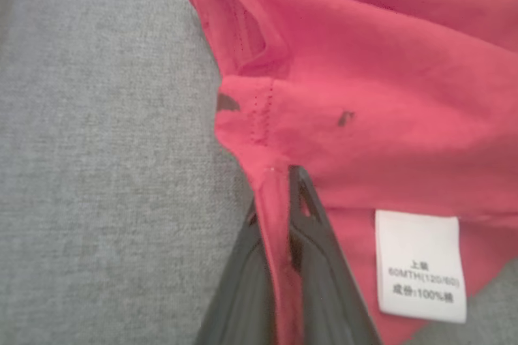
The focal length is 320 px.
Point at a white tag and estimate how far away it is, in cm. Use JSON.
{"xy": [422, 292], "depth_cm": 9.2}
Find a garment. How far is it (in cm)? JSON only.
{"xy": [477, 103], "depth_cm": 10.0}
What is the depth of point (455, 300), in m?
0.091
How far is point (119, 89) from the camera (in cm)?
12.3
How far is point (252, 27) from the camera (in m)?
0.123
